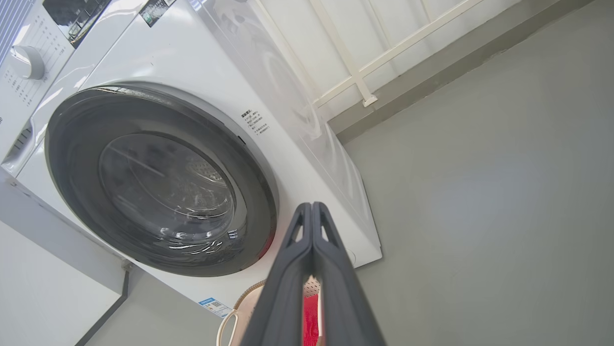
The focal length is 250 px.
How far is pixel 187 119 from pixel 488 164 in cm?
67.1

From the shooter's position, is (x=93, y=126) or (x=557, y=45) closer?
(x=93, y=126)

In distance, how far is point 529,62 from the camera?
759mm

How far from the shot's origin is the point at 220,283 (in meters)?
0.64

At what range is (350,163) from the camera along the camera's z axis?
2.448 ft

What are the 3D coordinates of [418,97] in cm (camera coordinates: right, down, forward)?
(45.9, -30.9, 99.4)

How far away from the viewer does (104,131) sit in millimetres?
395

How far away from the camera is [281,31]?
3.225ft

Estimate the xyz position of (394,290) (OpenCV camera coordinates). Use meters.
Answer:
(0.184, 0.248, 0.514)

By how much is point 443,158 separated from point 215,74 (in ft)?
2.10

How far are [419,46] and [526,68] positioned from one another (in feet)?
1.42

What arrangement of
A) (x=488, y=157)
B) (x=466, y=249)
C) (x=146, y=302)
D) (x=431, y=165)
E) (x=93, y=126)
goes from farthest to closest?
(x=146, y=302), (x=431, y=165), (x=488, y=157), (x=466, y=249), (x=93, y=126)

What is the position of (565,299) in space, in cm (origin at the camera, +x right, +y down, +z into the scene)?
(38.4, 18.8, 34.5)

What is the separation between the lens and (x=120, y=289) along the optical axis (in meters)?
1.44

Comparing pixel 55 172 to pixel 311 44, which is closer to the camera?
pixel 55 172

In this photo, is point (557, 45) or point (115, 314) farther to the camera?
point (115, 314)

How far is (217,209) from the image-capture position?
535 millimetres

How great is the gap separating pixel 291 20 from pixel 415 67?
58.7cm

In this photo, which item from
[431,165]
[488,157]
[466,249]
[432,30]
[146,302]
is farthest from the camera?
[146,302]

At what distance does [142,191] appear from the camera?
0.53m

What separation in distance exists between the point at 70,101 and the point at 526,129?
37.24 inches

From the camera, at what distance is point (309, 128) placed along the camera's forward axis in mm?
528

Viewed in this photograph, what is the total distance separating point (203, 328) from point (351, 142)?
2.978 ft
